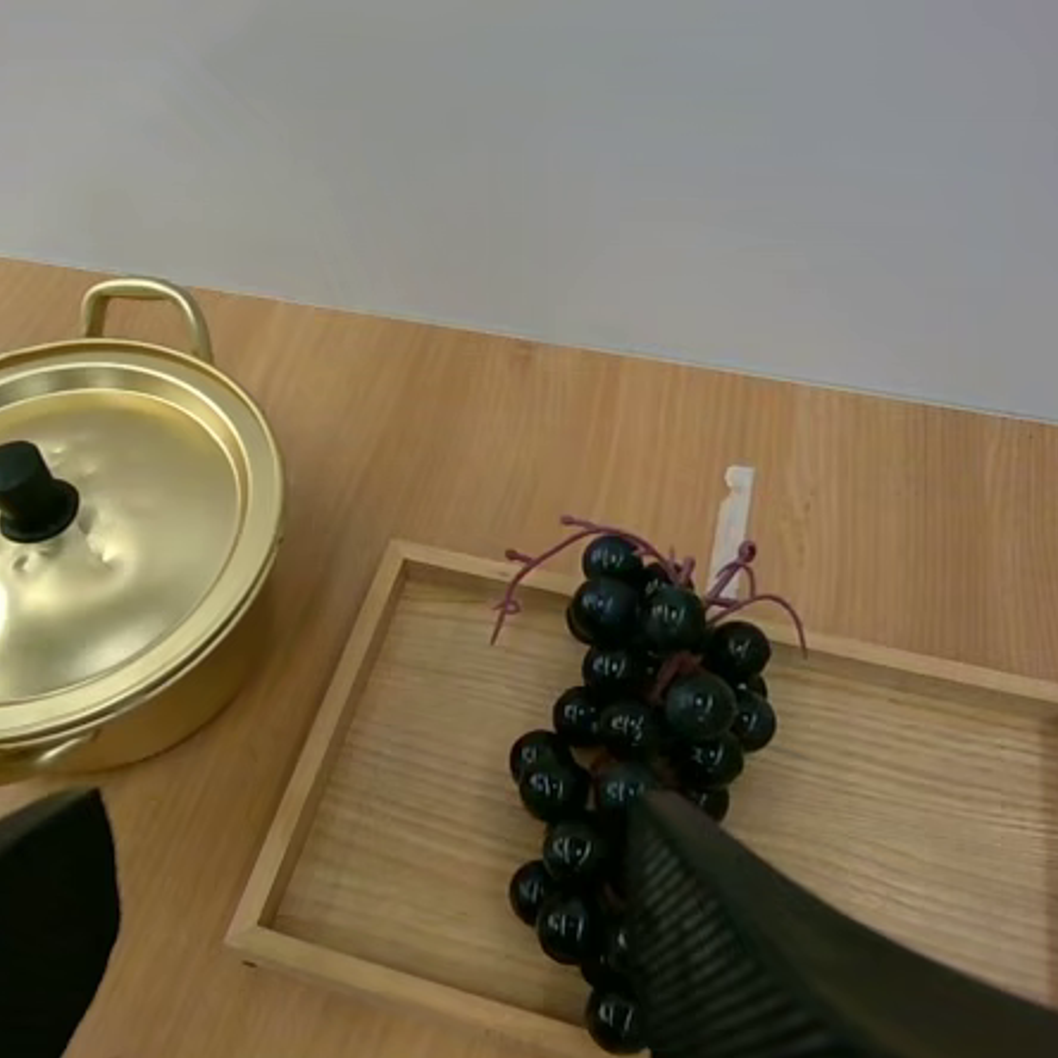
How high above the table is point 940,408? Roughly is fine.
0mm
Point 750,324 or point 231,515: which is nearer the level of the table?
Point 750,324
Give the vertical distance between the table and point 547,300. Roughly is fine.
25mm
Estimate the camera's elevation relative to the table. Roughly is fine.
318mm
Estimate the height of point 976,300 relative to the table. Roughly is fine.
59mm
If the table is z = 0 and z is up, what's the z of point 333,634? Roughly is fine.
0mm
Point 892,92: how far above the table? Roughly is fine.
139mm
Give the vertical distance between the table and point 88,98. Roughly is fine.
102mm
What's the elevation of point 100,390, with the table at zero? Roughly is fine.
69mm
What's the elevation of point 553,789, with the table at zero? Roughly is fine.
49mm
